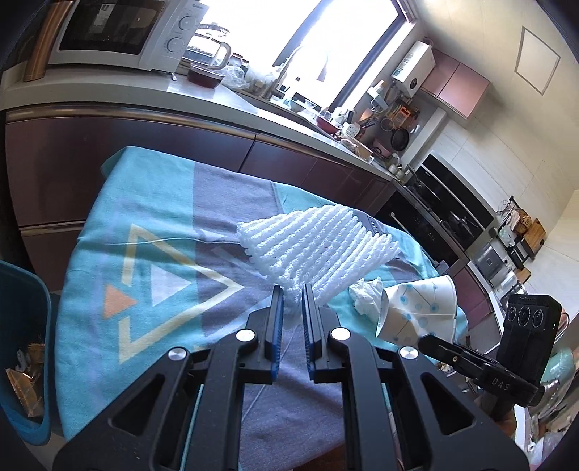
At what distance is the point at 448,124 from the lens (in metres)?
1.613

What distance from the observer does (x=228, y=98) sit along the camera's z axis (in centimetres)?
55.3

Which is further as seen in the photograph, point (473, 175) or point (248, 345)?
point (473, 175)

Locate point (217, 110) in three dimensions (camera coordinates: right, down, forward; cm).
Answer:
(-17.7, -29.8, 45.6)

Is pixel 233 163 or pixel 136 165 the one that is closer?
pixel 136 165

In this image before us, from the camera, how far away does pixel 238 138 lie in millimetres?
565

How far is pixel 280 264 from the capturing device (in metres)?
0.123

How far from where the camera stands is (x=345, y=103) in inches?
62.62

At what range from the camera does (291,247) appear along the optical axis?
13.5cm

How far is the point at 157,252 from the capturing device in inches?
7.66

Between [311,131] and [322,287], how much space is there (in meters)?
0.858

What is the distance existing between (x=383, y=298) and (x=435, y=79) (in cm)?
234.4

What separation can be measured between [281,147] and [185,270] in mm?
589

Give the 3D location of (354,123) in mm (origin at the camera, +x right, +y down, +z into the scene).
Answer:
(496, -881, 1560)

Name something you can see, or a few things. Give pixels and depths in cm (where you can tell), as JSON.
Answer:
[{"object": "teal bin", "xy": [25, 348]}, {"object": "crumpled tissue", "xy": [366, 294], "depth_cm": 30.5}]

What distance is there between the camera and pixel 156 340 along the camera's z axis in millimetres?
138

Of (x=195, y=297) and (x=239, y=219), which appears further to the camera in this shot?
(x=239, y=219)

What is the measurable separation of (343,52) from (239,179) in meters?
1.558
